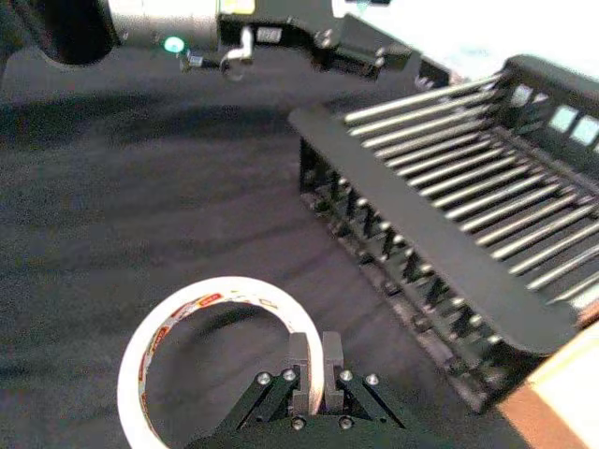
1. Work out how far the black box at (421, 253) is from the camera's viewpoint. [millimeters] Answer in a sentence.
Measured from the camera, the black box at (421, 253) is 178 millimeters away.
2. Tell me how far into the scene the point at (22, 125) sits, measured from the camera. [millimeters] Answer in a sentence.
In this image, the depth of the point at (22, 125) is roughly 430 millimeters.
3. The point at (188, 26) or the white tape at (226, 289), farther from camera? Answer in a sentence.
Of the point at (188, 26) and the white tape at (226, 289), the one with the larger depth is the point at (188, 26).
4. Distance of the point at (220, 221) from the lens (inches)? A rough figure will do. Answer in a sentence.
The range from the camera to the point at (220, 221) is 13 inches.
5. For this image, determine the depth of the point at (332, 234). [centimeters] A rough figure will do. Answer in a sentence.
In this image, the depth of the point at (332, 234) is roughly 30 centimeters.
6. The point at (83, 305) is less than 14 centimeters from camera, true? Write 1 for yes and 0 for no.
0
